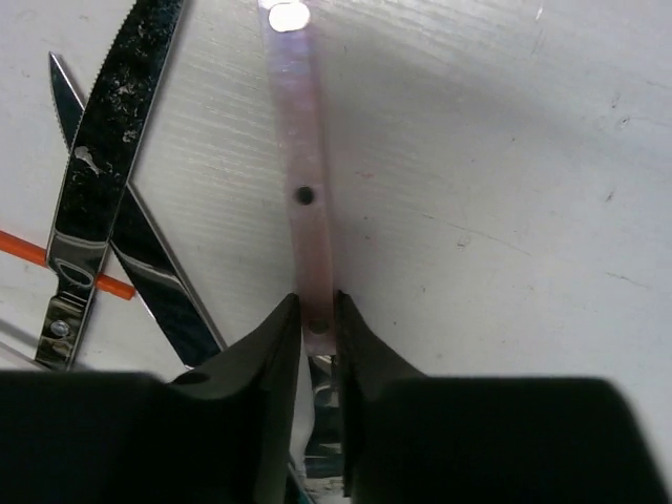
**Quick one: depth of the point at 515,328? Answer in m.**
about 0.153 m

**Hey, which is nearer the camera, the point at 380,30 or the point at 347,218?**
the point at 380,30

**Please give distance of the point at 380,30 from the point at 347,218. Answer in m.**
about 0.055 m

